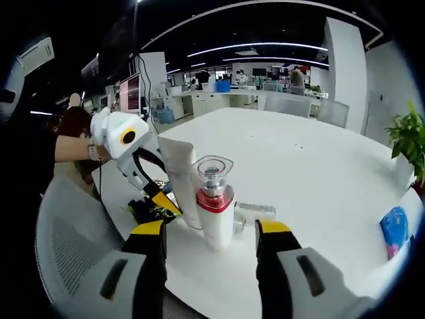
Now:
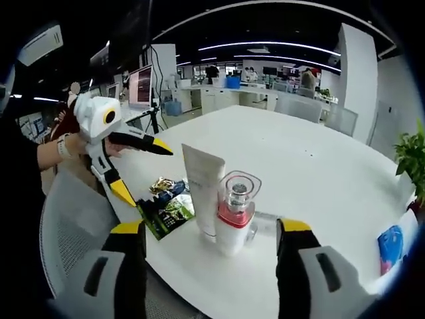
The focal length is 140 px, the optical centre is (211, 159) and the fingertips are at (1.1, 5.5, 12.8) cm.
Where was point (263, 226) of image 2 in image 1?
[252, 218]
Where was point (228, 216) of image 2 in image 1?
[205, 201]
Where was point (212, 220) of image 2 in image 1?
[195, 211]
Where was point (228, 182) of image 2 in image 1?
[200, 166]
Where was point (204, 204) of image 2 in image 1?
[185, 194]
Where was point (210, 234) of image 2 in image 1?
[197, 227]
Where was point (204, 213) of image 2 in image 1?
[187, 205]
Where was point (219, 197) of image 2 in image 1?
[194, 182]
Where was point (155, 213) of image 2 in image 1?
[145, 212]
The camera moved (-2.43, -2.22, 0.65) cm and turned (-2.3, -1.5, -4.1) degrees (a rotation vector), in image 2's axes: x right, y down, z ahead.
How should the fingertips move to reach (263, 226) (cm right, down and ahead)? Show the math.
In image 1: (252, 218)
Lens distortion: too large to triangulate
Depth ≈ 24.6 cm
Right of the camera ≈ 10.5 cm
Down from the camera ≈ 13.6 cm
Offset = (right, down, depth) − fingertips = (10.5, 13.6, 24.6) − (1.1, 5.5, 12.8) = (9.4, 8.1, 11.8) cm
Between the fingers? no
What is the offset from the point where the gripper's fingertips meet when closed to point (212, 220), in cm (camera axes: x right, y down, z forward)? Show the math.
In image 1: (195, 211)
Lens distortion: small
With the camera's turn undone = (195, 211) rotated by (2.3, 1.5, 4.1) degrees = (195, 203)
Shift in x = 195 − 212 = -17 px
Pixels from centre = 195 − 211 = -16 px
Depth = (focal length × move right − pixels from centre × move ahead) ÷ shift = (140 × (-2.43) − (-16) × 0.65) ÷ (-17) = (-340.2 − (-10.4)) ÷ (-17) = -329.8 ÷ (-17) = 19.4 cm
Right of the camera ≈ 0.1 cm
Down from the camera ≈ 9.0 cm
Offset = (right, down, depth) − fingertips = (0.1, 9.0, 19.4) − (1.1, 5.5, 12.8) = (-1.0, 3.5, 6.6) cm
Between the fingers? no
